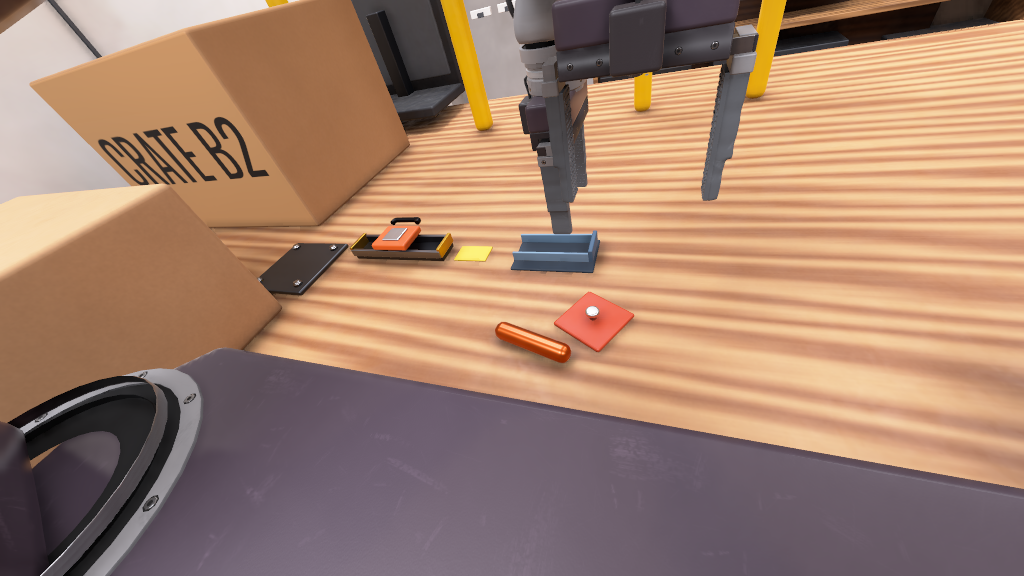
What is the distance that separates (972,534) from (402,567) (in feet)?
0.494

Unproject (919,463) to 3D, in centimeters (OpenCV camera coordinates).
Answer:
(39.6, 17.0, 34.8)

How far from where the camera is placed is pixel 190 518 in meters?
0.136

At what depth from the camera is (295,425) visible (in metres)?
0.157

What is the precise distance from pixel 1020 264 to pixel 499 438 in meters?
0.766

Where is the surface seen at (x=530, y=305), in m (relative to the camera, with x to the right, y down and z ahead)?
(0.032, 0.030, 0.620)

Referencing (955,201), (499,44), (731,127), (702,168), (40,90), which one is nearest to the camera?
(731,127)

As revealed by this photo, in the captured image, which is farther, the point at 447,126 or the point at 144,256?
the point at 447,126

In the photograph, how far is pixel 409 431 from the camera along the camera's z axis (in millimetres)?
143

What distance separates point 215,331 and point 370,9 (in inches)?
58.43

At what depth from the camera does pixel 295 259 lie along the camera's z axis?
901 mm

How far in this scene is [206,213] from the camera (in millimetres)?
1159

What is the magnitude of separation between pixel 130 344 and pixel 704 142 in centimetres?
121.1

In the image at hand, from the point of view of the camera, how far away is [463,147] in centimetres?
125.2

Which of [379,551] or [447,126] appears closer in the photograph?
[379,551]

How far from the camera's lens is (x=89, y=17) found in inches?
46.19

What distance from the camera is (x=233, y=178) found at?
3.266 ft

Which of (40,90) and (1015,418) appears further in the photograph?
(40,90)

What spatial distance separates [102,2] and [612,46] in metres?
1.908

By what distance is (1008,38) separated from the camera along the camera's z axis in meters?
0.951

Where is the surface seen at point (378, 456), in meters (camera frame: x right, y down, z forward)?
(-0.051, 0.065, 0.138)

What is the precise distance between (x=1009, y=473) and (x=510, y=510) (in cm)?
51.4

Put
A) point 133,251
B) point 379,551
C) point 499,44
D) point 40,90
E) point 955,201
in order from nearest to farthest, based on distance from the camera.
point 379,551, point 133,251, point 955,201, point 40,90, point 499,44
